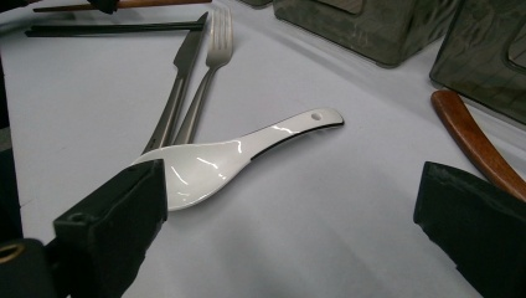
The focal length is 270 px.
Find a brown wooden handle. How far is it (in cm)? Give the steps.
Position in the image: (475, 140)
Edges: (467, 156), (489, 139)
Span in pixels = √((489 − 467)² + (156 − 139)²) = 28 px
Real span ≈ 1.6 cm
Depth = focal length × real span ÷ span in pixels = 270 × 1.6 ÷ 28 = 15.4 cm
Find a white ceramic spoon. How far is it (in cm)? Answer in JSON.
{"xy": [230, 153], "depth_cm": 15.7}
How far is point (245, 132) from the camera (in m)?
0.183
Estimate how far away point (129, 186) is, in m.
0.066
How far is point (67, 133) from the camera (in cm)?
20.7
